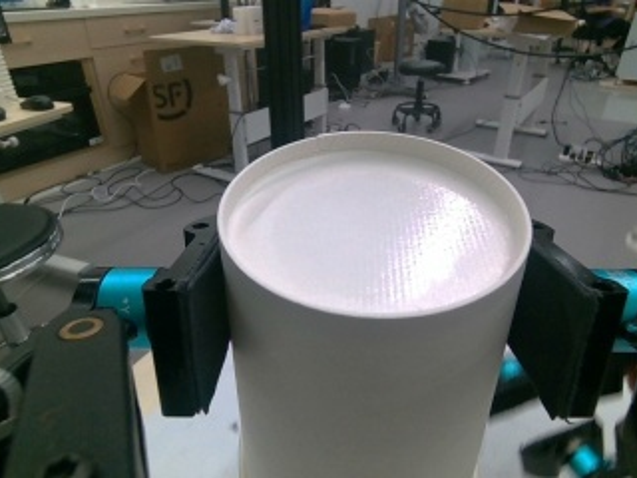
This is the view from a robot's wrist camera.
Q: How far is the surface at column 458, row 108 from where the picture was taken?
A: The camera is 3624 millimeters from the surface at column 458, row 108.
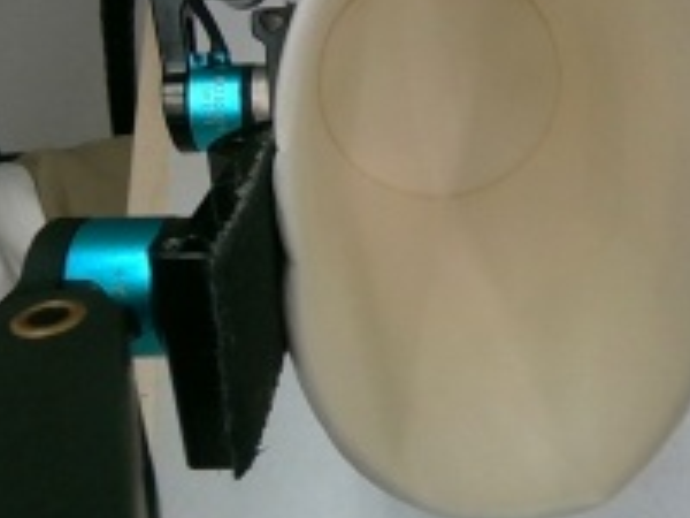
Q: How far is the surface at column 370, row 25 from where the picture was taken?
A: The camera is 143 millimeters from the surface at column 370, row 25.
